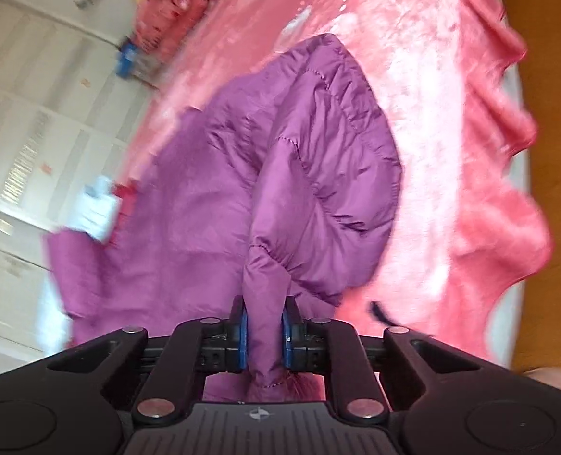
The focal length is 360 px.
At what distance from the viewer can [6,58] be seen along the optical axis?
1.938 meters

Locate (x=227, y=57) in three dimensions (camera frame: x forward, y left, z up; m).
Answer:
(0.713, 0.114, 0.368)

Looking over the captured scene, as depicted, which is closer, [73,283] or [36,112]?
[73,283]

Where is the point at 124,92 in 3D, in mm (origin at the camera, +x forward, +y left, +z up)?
(2472, 1208, 1054)

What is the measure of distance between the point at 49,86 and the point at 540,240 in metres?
2.934

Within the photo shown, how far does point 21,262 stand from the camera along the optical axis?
2.381m

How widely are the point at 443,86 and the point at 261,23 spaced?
0.464m

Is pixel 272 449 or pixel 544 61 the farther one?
pixel 544 61

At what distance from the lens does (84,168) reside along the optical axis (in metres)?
2.324

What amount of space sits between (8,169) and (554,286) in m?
2.896

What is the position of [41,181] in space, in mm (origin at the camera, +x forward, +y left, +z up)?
(2148, 1702, 331)

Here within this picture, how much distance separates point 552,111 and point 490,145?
41.4 cm

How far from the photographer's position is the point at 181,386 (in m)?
0.064

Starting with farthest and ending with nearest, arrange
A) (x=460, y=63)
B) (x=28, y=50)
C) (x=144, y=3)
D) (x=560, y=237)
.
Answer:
(x=28, y=50)
(x=144, y=3)
(x=560, y=237)
(x=460, y=63)

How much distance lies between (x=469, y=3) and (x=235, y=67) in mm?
431

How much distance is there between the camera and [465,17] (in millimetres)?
339

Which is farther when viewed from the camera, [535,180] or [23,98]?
[23,98]

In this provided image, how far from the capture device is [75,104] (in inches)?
89.51

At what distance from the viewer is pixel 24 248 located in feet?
7.867

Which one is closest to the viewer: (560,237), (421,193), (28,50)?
(421,193)

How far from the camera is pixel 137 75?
7.723 ft

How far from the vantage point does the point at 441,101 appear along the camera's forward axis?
0.280 m

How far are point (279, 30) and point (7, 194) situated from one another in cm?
243.8
